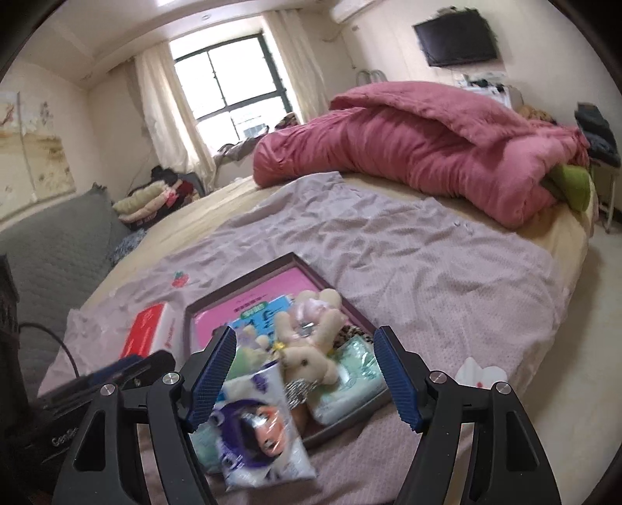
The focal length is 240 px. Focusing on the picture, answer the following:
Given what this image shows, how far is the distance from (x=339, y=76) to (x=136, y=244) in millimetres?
3244

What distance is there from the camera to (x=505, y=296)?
22.4 cm

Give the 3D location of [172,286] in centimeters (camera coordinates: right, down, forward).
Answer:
(-35.3, 5.3, 56.0)

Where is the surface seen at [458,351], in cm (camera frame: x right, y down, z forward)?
(16.2, 9.1, 20.6)

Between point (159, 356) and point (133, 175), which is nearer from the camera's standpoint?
point (159, 356)

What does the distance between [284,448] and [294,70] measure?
11.323 feet

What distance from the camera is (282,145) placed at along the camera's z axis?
1.051 meters

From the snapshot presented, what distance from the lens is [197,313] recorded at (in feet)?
1.307

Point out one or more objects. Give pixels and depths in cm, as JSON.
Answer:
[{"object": "beige plush bunny", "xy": [307, 350], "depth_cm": 19.0}, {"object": "dark shallow box", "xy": [249, 276], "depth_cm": 42.5}]

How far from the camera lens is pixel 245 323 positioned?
13.95 inches

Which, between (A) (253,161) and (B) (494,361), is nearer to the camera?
(B) (494,361)

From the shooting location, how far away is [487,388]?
0.166 meters

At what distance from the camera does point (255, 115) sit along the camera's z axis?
3.167 m

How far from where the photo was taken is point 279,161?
1.043 metres

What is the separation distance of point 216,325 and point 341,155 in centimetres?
74.5

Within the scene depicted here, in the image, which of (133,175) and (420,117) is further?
(133,175)

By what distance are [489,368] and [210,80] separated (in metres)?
4.136

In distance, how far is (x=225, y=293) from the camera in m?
0.416
